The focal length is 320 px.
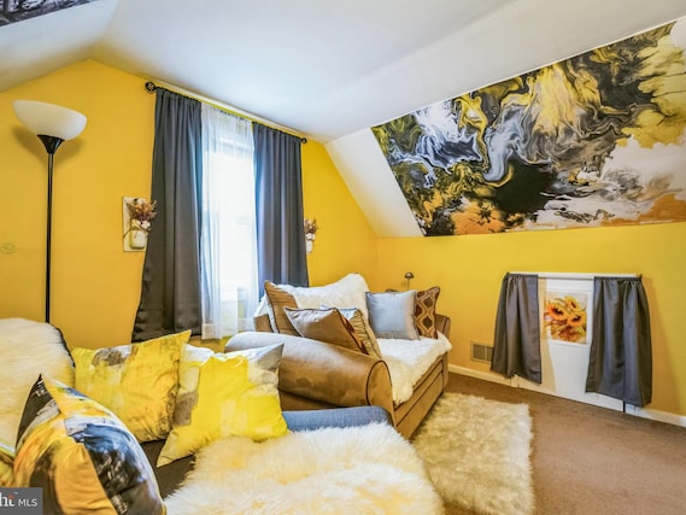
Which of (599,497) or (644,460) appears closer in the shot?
(599,497)

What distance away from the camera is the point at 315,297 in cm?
242

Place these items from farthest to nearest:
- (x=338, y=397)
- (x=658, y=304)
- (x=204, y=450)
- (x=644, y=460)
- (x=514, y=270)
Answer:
(x=514, y=270)
(x=658, y=304)
(x=644, y=460)
(x=338, y=397)
(x=204, y=450)

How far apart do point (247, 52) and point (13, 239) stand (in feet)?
4.95

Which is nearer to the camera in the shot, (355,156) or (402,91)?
(402,91)

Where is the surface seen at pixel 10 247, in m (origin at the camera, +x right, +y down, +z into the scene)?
(-1.62, -0.05, 1.55)

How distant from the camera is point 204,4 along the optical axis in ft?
4.53

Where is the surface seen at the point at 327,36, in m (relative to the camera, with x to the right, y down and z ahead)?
(-0.08, -1.13, 1.62)

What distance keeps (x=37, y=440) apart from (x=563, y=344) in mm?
3248

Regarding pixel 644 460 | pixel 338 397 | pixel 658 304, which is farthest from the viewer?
pixel 658 304

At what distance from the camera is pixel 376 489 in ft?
2.84

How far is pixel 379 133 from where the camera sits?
279cm

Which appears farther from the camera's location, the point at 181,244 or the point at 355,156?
the point at 355,156

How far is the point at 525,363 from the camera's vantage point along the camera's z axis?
9.25 feet

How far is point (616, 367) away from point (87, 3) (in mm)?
3740

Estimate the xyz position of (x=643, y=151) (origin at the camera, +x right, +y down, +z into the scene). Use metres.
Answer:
(1.97, -0.70, 2.06)

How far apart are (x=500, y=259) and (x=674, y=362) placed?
4.53 ft

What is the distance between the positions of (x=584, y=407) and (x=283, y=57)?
3.32m

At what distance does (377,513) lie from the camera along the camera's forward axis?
2.59 feet

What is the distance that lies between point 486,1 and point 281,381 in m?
2.02

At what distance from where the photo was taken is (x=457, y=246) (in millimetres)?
3323

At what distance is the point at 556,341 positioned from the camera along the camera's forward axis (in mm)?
2716

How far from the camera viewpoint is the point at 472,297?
3217 millimetres
